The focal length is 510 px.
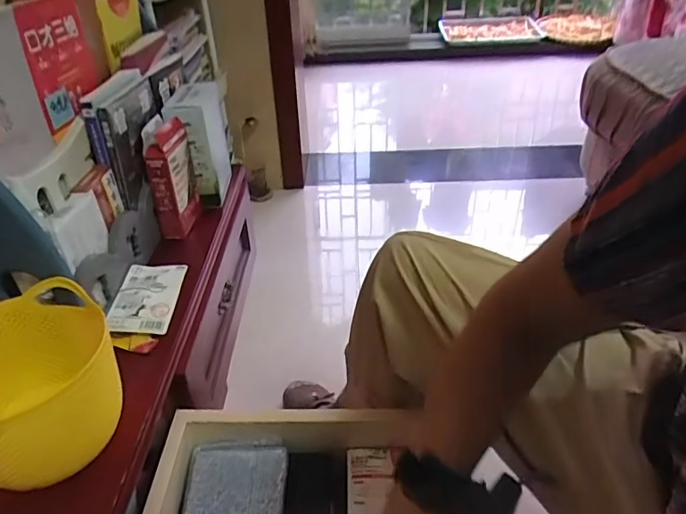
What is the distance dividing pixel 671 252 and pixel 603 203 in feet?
0.144

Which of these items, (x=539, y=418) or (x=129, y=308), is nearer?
(x=539, y=418)

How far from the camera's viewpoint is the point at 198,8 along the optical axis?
1374mm

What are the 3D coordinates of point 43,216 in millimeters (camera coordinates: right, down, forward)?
(-338, -45, 562)

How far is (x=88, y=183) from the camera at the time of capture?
2.242 ft

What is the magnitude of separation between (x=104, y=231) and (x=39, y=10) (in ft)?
0.927

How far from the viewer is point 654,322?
0.304 meters

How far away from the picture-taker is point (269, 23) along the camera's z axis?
1.348m

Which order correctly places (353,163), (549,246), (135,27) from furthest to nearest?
(353,163) > (135,27) > (549,246)

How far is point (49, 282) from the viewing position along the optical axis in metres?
0.533

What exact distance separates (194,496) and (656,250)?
0.527 m

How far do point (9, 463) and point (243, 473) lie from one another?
0.804 ft

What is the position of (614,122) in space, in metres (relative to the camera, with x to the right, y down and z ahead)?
(0.695, -0.345, 1.329)

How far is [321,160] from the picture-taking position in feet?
7.355

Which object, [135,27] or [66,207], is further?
[135,27]

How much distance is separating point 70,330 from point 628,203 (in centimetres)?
54.5

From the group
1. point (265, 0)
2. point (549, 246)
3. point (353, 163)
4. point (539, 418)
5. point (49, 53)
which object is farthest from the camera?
point (353, 163)

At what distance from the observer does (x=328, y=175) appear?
251.1cm

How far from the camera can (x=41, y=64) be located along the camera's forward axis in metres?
0.613

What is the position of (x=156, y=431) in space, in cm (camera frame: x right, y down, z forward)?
(-25.8, 24.2, 69.6)

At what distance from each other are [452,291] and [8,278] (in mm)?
495

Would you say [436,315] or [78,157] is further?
[78,157]

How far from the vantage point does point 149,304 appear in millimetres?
681
